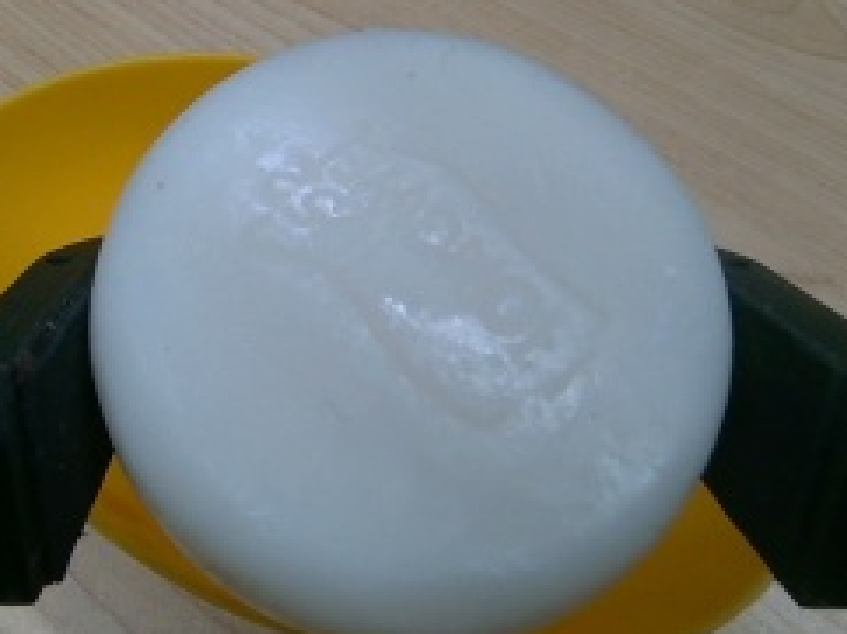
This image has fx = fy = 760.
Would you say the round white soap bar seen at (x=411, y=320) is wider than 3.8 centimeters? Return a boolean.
true
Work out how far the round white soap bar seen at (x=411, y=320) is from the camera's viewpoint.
7 centimeters
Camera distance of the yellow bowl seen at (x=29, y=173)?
12 centimeters
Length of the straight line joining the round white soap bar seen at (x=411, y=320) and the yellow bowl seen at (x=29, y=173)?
8 centimeters
